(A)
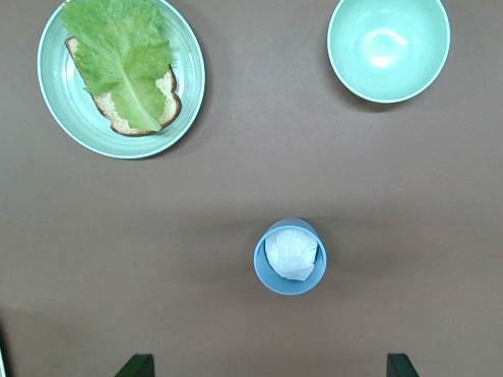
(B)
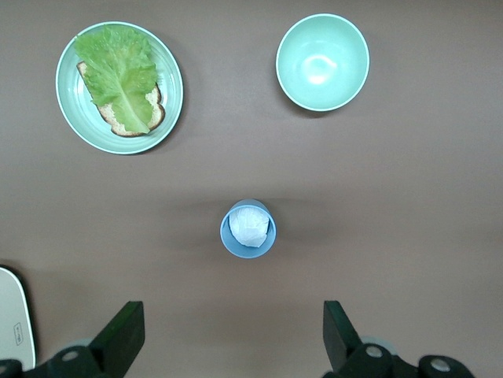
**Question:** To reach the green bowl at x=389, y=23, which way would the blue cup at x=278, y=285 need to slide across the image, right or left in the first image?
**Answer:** right

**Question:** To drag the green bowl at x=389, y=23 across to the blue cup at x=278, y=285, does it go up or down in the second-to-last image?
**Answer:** down

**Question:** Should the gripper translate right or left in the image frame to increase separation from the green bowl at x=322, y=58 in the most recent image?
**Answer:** left

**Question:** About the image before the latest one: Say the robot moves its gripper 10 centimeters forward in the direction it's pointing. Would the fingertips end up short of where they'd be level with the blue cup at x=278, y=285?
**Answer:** yes

